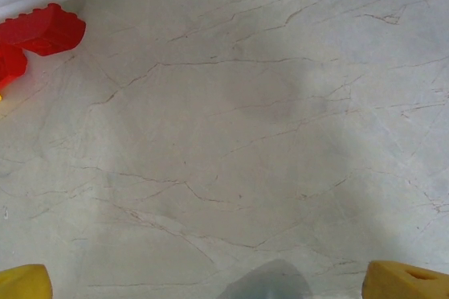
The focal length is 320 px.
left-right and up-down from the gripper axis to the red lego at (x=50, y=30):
Left by 11.4cm, then up by 5.6cm.
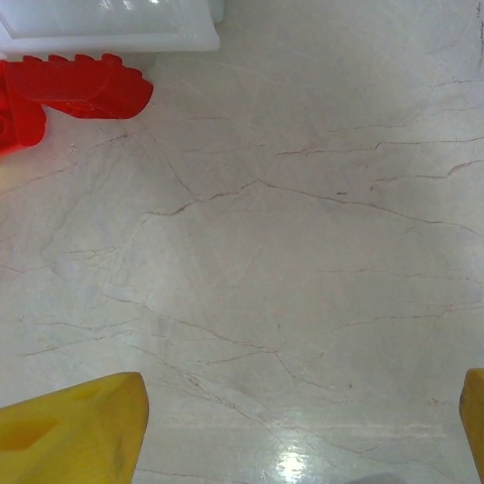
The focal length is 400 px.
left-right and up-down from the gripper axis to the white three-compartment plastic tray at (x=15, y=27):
Left by 13.7cm, then up by 8.2cm.
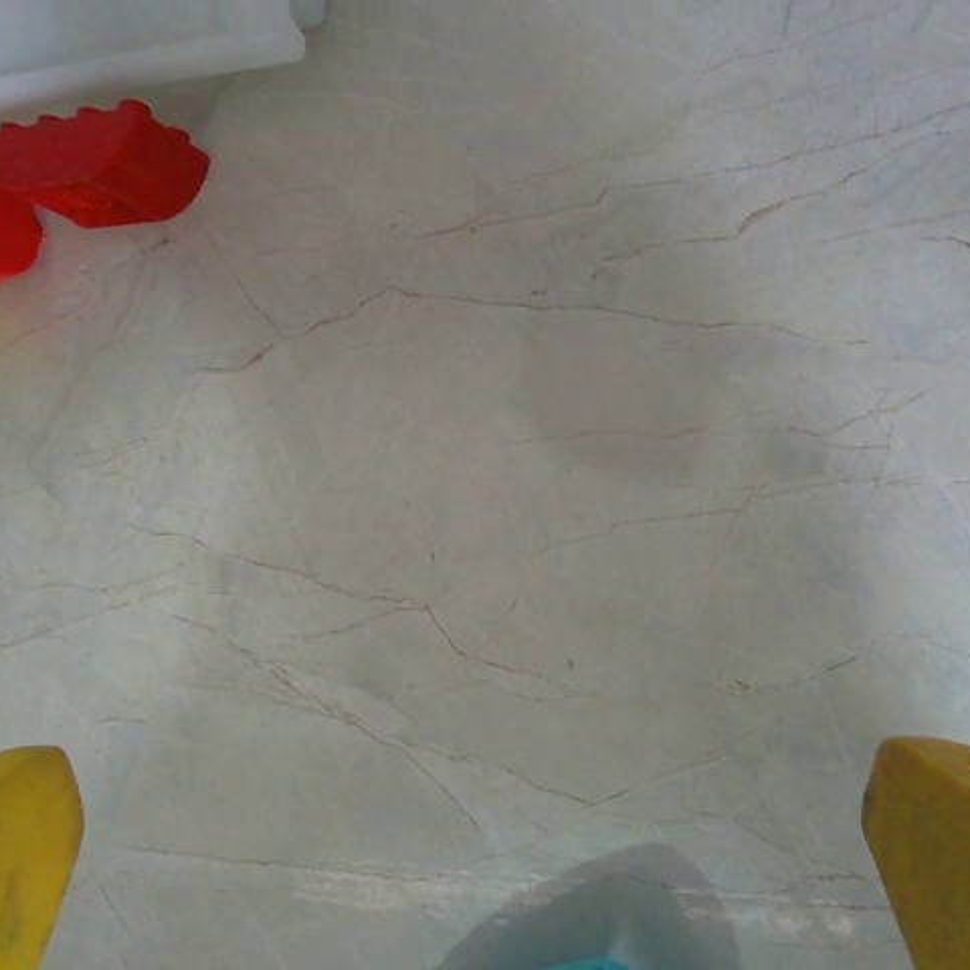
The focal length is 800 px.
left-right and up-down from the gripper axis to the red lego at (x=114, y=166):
Left by 9.9cm, then up by 5.6cm.
